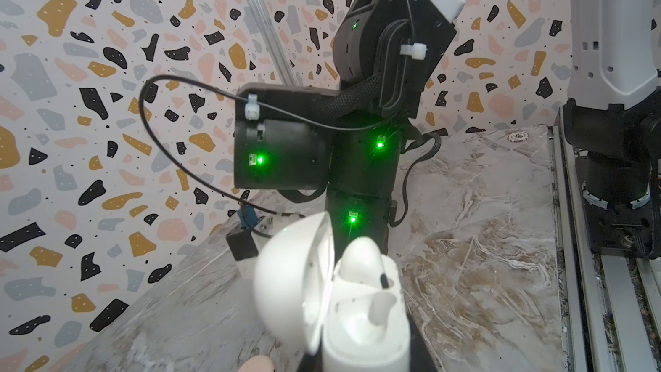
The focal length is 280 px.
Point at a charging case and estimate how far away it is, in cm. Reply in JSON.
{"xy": [365, 358], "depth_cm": 5.9}
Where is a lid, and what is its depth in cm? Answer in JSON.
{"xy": [294, 265], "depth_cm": 6.9}
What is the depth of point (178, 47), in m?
0.667
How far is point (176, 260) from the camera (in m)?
0.655
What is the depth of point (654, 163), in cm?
34.7
